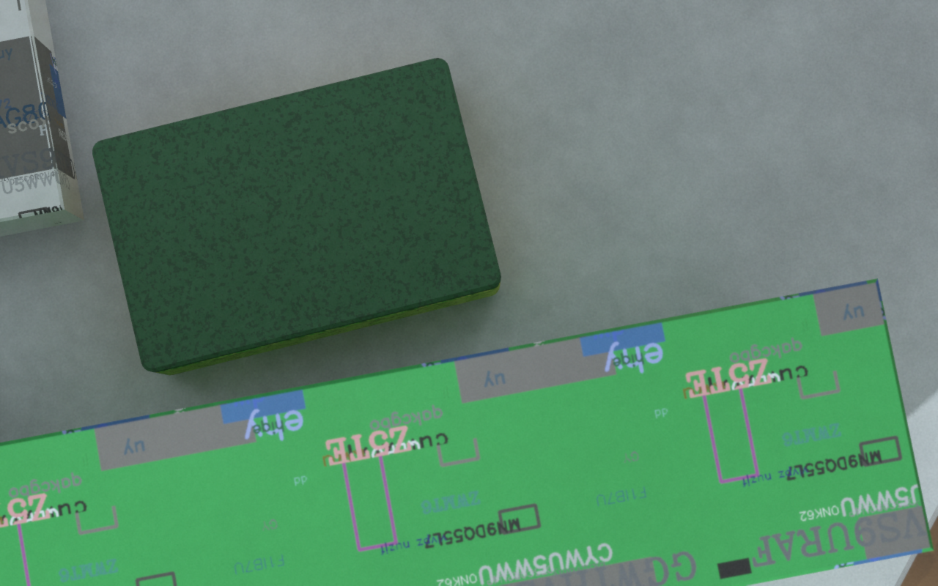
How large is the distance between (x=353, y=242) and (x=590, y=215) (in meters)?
0.076

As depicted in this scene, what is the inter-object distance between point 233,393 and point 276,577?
0.171 meters

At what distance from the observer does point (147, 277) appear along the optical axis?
500mm

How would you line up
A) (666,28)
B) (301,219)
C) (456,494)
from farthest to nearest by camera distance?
(666,28) > (301,219) > (456,494)

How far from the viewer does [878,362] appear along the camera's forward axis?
0.365 m

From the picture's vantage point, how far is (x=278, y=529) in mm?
363

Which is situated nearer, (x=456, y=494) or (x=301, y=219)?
(x=456, y=494)

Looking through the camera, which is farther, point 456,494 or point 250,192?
point 250,192

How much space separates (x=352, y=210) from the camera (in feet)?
1.643

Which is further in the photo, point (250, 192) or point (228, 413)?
point (250, 192)

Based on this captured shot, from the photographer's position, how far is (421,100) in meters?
0.503

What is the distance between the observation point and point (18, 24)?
1.673 ft

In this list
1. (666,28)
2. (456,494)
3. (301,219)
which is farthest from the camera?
(666,28)

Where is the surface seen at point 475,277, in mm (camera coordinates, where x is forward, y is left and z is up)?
(499, -2, 4)

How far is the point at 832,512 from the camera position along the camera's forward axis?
0.363 metres

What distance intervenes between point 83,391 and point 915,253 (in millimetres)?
250

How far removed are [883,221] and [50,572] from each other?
279mm

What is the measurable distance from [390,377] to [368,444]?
0.014m

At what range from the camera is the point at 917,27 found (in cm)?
53.6

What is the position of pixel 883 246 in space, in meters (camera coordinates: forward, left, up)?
(0.531, -0.123, 0.014)

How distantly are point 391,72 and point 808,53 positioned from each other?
128 mm

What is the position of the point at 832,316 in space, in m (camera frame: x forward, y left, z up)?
(0.366, -0.074, -0.005)

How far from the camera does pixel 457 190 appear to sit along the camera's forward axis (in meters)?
0.501
